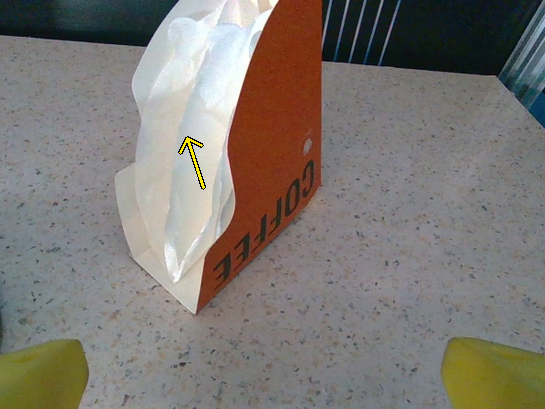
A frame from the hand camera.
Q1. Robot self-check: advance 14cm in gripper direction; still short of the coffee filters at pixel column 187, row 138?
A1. No.

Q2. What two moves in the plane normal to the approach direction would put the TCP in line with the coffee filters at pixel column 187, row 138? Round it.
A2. Left 3cm, up 4cm.

